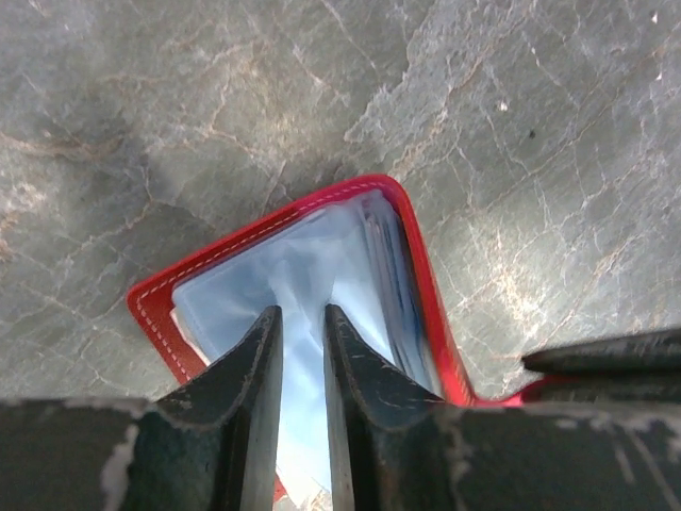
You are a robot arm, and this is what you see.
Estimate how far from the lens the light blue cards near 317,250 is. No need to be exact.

Maybe 15 cm.

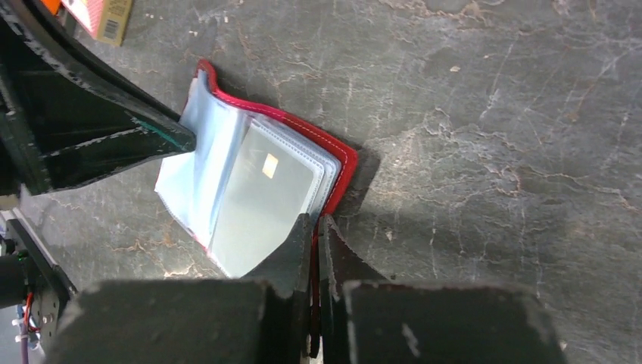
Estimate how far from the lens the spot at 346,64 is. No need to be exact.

Maybe 16 cm.

